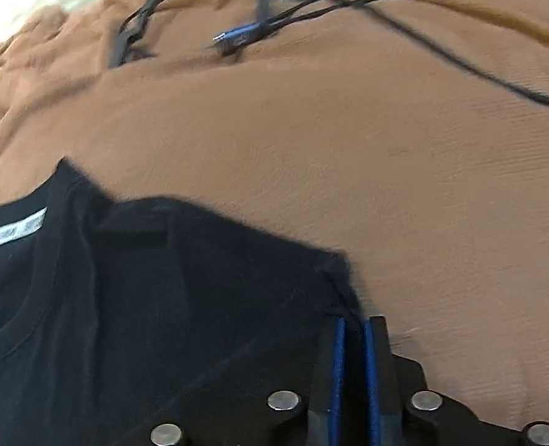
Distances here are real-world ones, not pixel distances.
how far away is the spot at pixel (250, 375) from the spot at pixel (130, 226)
0.091 metres
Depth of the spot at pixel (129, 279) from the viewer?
0.160 metres
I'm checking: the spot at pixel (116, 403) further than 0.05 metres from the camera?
yes
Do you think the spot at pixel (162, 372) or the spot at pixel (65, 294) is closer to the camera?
the spot at pixel (162, 372)
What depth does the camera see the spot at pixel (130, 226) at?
0.171 metres
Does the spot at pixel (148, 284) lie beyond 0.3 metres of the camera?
no
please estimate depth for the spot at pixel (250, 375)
0.118 metres
